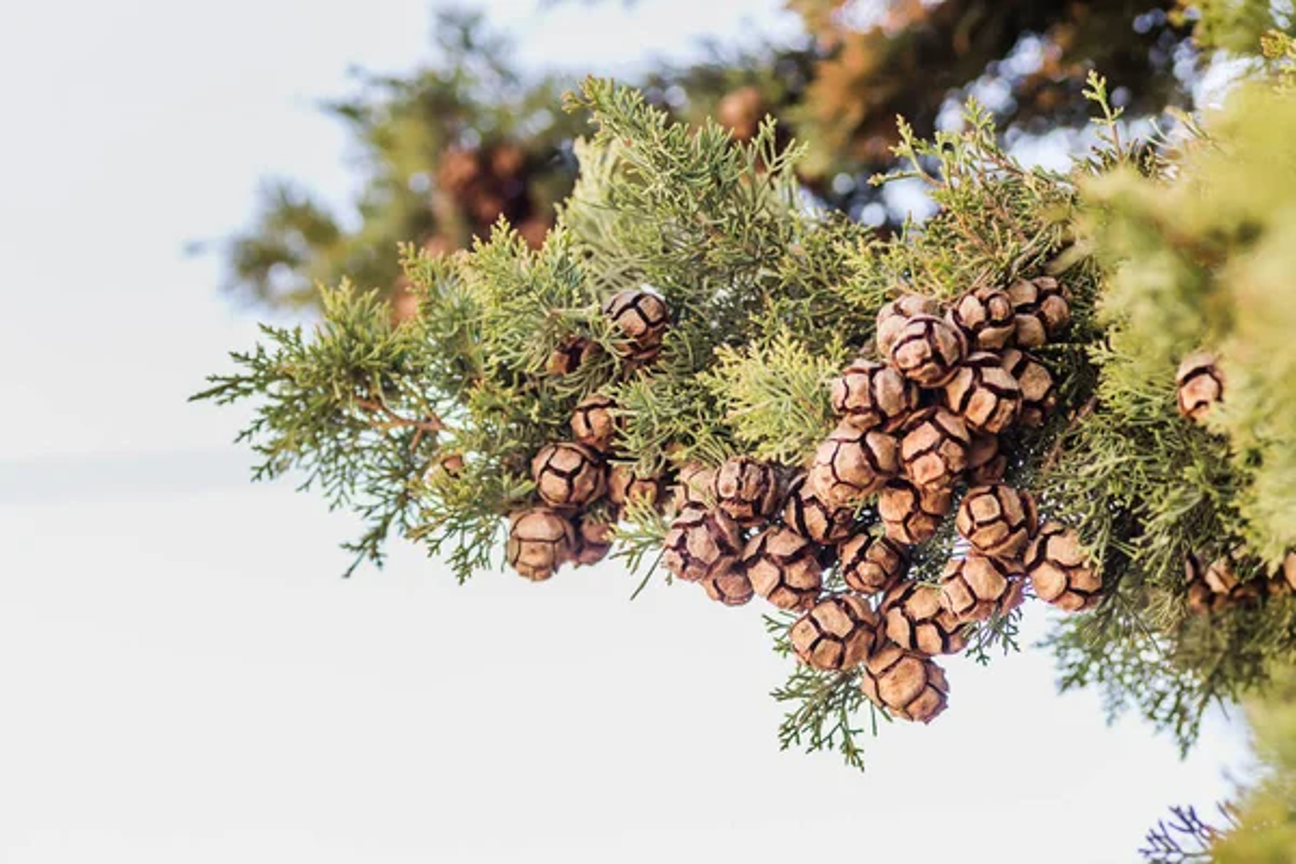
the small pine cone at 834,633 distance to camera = 70.3 cm
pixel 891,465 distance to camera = 67.2 cm
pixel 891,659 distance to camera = 70.9 cm
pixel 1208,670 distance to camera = 86.4 cm
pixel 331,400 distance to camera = 79.1 cm
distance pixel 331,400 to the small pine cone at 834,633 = 22.0 cm
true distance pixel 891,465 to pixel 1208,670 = 26.2 cm
